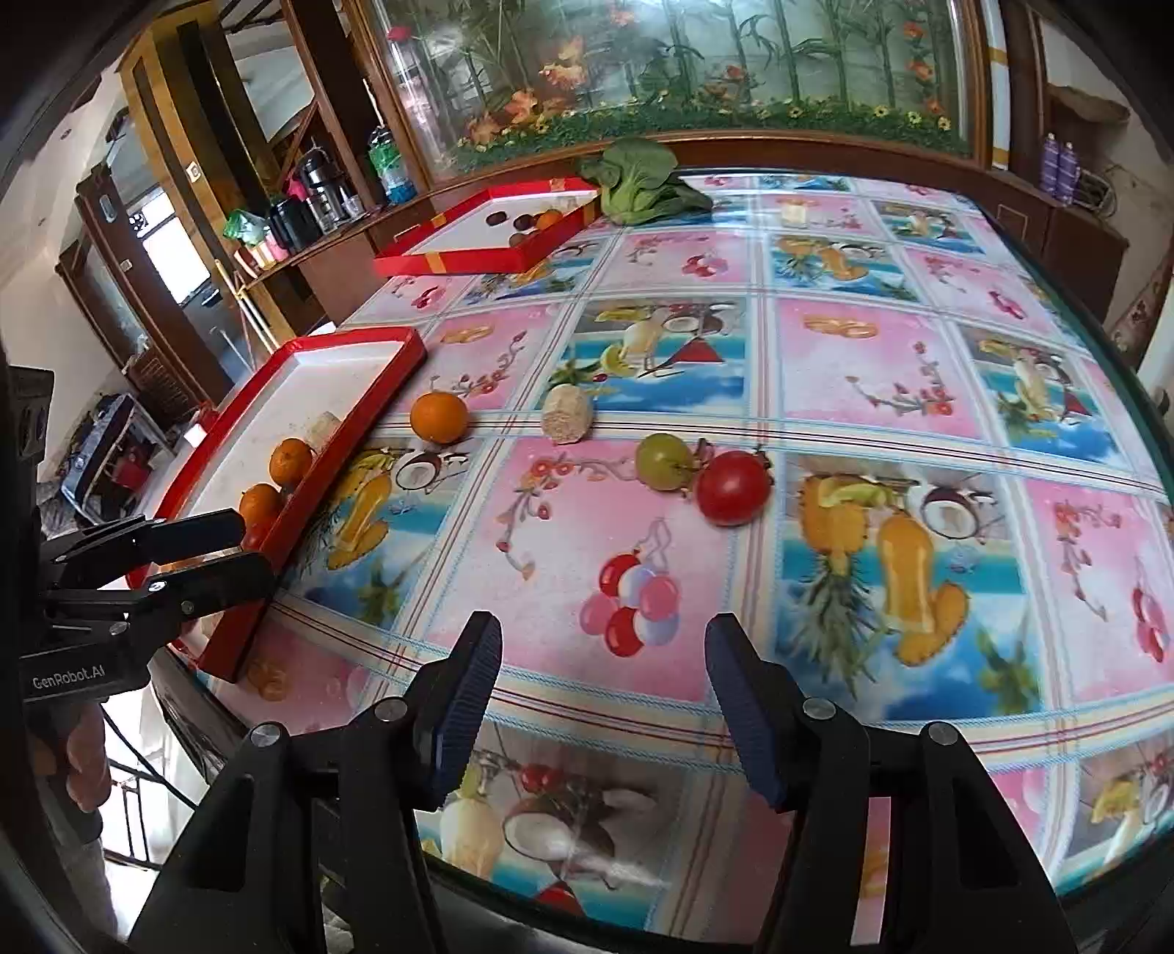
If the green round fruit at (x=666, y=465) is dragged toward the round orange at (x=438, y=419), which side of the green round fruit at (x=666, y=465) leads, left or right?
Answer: Left.
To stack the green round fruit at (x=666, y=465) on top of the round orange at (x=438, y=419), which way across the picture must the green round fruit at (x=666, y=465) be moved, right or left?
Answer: Left.
